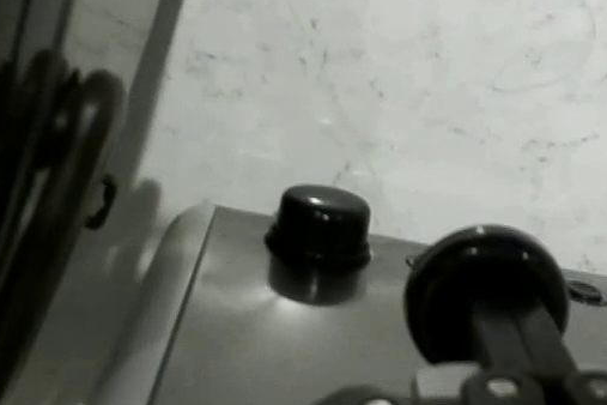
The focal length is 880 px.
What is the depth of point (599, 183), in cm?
29.1
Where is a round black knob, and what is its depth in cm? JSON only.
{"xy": [317, 237], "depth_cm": 24.2}
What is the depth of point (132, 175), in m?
0.287
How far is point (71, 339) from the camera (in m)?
0.308
